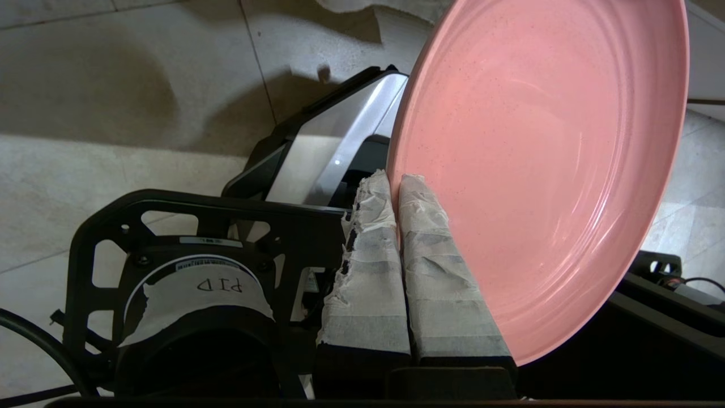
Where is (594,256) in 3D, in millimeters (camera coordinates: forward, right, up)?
(212, 134, -28)

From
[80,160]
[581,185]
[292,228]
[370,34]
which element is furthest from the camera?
[370,34]

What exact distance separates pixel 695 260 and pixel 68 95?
7.717ft

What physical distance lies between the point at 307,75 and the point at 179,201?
0.522 meters

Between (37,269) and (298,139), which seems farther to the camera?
(37,269)

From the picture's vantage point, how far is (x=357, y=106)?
50.4cm

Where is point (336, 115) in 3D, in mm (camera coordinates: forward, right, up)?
(500, -37, 126)

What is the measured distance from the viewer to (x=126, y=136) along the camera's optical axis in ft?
1.991

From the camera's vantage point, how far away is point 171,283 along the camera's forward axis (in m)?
0.213

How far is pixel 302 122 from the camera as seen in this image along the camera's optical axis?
499 mm

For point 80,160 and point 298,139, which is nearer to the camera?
point 298,139

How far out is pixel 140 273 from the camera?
0.752 ft

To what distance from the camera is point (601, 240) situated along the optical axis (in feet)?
0.699

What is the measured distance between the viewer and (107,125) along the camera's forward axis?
1.936 feet

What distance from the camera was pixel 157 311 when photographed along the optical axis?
0.196 m

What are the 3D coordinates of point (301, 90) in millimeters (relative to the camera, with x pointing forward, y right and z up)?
(707, -120, 226)

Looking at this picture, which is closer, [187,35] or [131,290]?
[131,290]

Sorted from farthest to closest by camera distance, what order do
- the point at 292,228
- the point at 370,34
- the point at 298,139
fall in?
the point at 370,34 > the point at 298,139 > the point at 292,228

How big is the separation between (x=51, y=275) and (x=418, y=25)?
0.825m

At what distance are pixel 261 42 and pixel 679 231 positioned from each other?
1.828 metres

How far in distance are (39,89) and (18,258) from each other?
0.920 ft

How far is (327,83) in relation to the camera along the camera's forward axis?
0.725 metres

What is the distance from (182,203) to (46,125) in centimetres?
49.3
